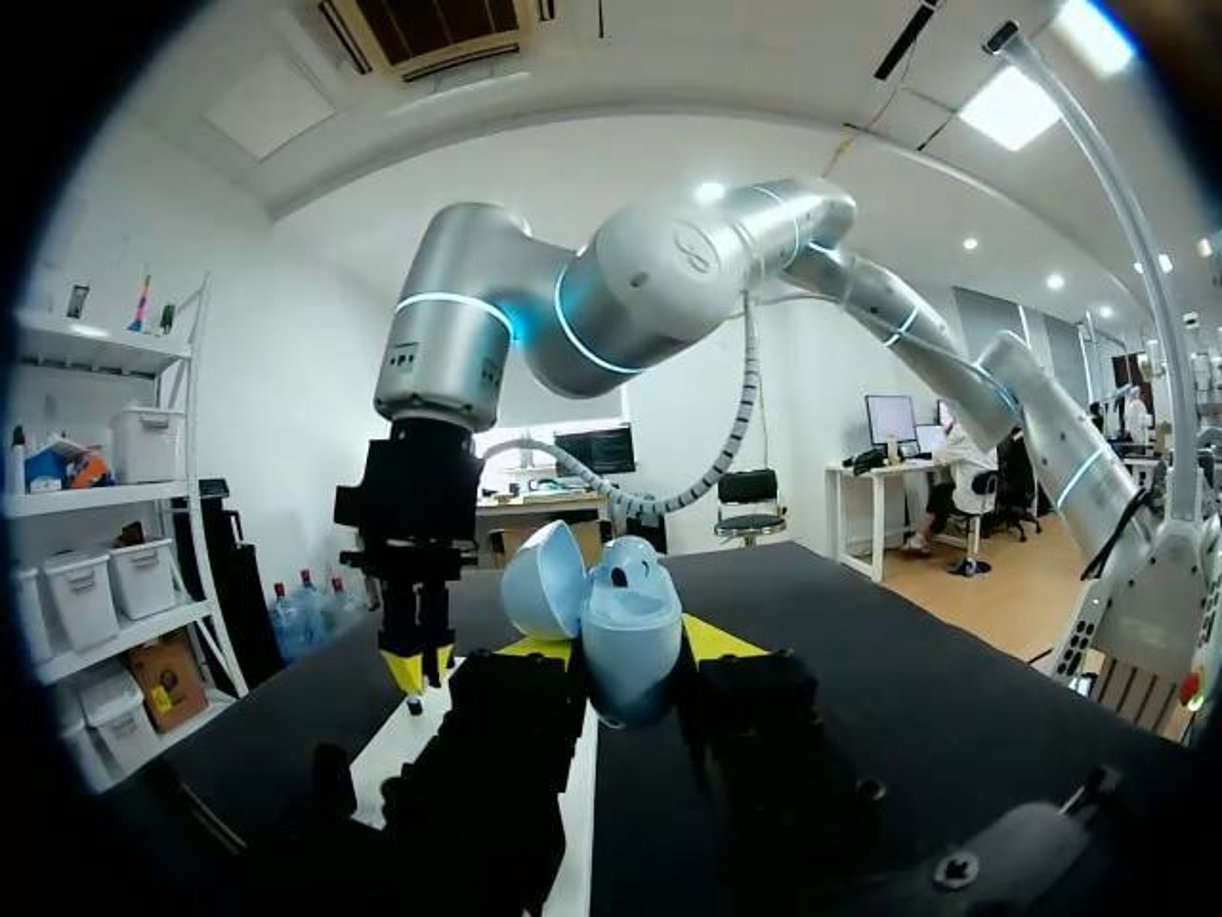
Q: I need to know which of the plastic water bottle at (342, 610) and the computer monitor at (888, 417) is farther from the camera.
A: That's the computer monitor.
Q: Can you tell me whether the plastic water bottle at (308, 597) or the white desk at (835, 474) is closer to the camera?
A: That would be the plastic water bottle.
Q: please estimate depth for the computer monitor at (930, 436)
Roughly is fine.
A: It's about 2248 millimetres away.
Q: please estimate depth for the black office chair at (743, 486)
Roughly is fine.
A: That's 2036 millimetres.
